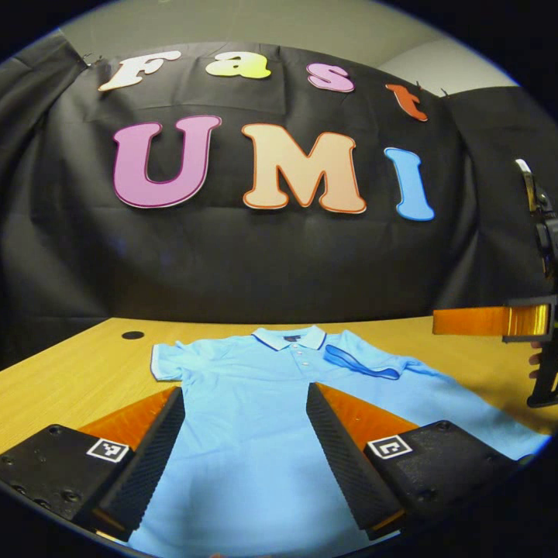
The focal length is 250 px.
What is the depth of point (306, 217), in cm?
59.2
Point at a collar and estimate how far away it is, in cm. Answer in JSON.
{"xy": [311, 334], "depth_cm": 51.2}
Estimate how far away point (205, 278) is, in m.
0.62
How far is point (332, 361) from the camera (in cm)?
36.8
